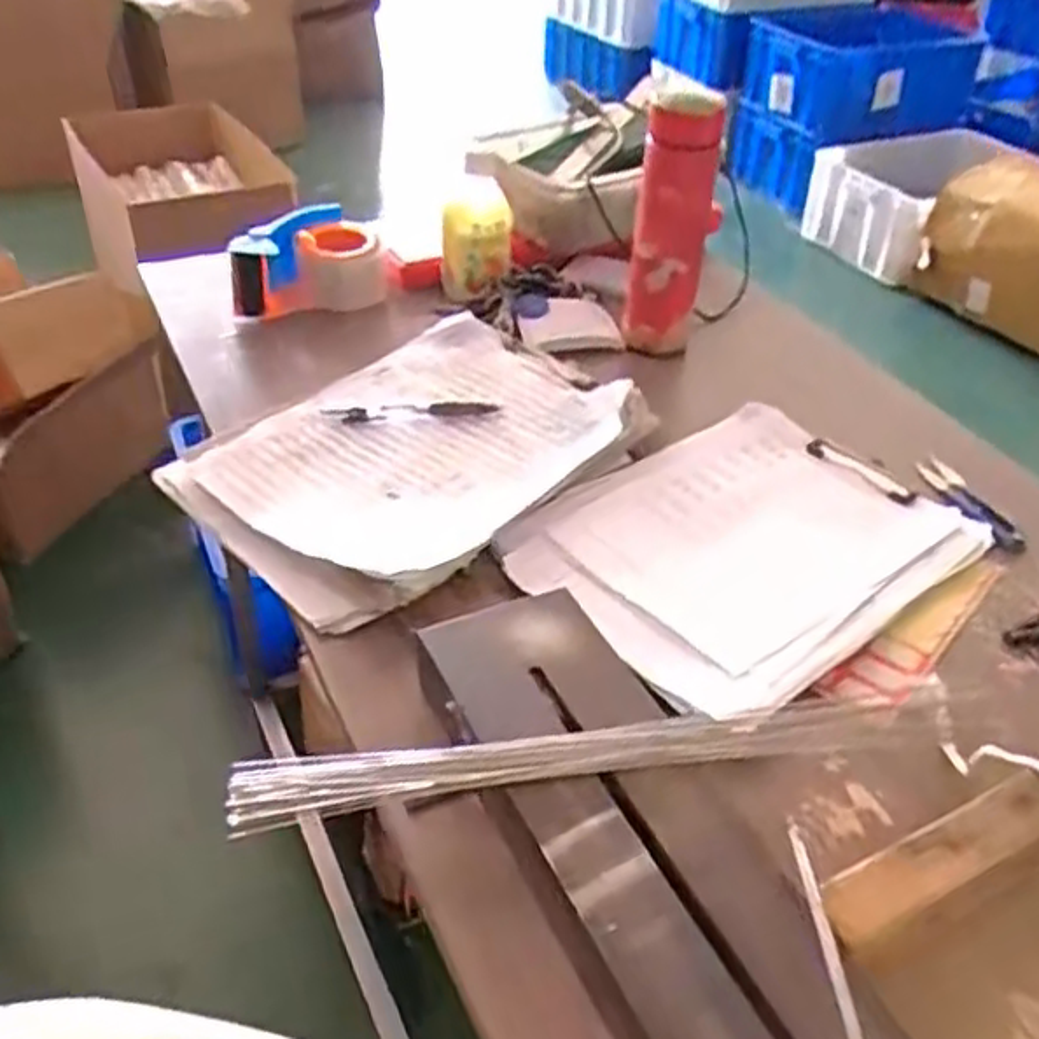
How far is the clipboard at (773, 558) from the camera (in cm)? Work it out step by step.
Endpoints: (497, 543), (990, 533)
Physical size ≈ 35.0 cm
Size in the image = √((990 - 497)² + (543 - 533)²) = 493 px
Focal length ≈ 990 px
Depth = focal length · physical size / size in the image = 990 · 35.0 / 493 = 70.3 cm
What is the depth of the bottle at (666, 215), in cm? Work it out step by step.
Endpoints: (692, 83), (657, 354)
Physical size ≈ 23.0 cm
Size in the image = √((692 - 657)² + (354 - 83)²) = 273 px
Depth = focal length · physical size / size in the image = 990 · 23.0 / 273 = 83.4 cm
